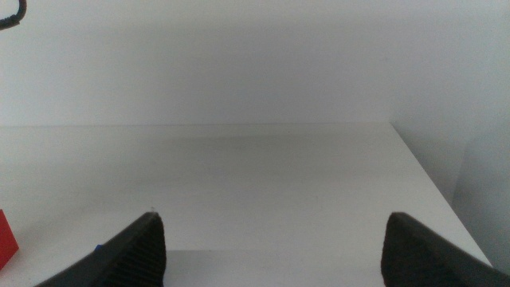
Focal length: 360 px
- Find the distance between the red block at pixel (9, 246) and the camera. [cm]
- 36.6 centimetres
